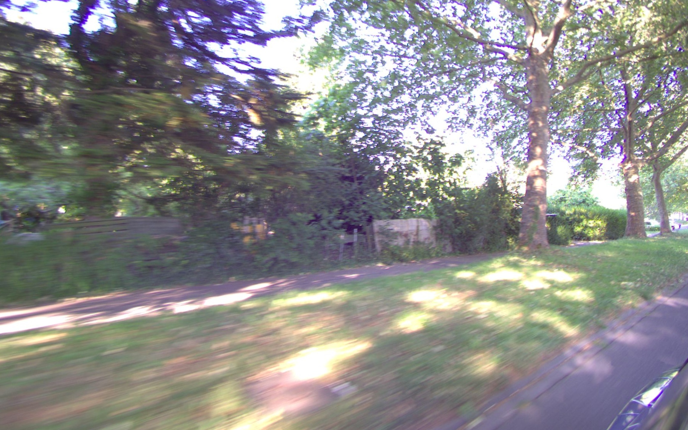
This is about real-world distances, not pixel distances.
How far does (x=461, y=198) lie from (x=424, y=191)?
1886 millimetres

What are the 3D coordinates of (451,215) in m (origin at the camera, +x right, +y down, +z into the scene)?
(5.03, 0.02, 17.98)

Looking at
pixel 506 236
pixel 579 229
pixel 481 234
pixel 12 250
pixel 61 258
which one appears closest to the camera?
pixel 12 250

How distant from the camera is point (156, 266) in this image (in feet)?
32.7

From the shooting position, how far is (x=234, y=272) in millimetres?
10974

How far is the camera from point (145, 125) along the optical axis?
1003 cm

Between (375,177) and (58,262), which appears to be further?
(375,177)

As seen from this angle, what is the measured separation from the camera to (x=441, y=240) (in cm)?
1804

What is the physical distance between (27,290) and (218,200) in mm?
5021

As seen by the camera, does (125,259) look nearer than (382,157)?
Yes

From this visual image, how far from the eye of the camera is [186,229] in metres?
11.2

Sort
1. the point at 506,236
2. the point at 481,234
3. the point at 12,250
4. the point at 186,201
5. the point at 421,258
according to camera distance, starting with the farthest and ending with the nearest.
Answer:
the point at 506,236 → the point at 481,234 → the point at 421,258 → the point at 186,201 → the point at 12,250

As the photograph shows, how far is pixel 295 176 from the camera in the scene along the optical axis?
10047 mm

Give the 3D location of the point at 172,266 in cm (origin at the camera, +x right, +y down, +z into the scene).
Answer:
(-437, 126, 965)

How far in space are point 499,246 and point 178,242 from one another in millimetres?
17592

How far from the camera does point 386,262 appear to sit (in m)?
14.4

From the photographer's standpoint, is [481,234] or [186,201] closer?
[186,201]

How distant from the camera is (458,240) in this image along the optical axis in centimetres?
1839

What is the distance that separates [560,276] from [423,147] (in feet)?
35.9

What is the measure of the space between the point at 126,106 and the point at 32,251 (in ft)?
12.8

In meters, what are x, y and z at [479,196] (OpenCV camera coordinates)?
(6.82, -0.89, 19.18)

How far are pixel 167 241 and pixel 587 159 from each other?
3211 centimetres

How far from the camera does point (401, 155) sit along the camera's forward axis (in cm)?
1805
